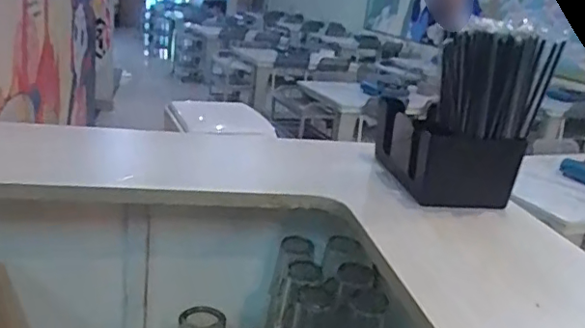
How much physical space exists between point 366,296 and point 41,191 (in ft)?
1.525

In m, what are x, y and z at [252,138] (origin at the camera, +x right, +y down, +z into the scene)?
(-0.079, -0.051, 1.104)

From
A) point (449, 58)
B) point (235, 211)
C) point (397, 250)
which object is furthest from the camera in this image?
point (235, 211)

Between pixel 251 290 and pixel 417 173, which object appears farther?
pixel 251 290

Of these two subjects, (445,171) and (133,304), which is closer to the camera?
(445,171)

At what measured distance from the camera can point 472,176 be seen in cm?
77.2

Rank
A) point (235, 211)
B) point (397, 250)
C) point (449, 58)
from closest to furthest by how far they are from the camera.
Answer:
point (397, 250)
point (449, 58)
point (235, 211)

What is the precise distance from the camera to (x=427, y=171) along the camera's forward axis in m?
0.765

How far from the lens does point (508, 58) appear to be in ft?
2.314

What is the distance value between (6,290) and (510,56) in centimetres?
84.1

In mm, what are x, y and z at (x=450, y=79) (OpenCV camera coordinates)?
(220, -118, 777)

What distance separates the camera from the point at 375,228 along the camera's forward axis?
73.2 cm

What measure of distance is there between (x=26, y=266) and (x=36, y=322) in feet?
0.367

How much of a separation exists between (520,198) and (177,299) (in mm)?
1800

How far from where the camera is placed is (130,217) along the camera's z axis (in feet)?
2.862

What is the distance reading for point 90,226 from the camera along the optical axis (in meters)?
0.881

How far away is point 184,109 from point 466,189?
3.792 feet

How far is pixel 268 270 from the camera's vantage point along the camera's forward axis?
0.945 metres

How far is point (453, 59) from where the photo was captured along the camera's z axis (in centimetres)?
76.7

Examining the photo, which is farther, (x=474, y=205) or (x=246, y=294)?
(x=246, y=294)

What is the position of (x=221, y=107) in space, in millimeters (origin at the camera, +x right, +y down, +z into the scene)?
(-190, -151, 1495)

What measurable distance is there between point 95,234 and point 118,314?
0.163 metres

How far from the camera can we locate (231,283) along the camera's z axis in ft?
3.124
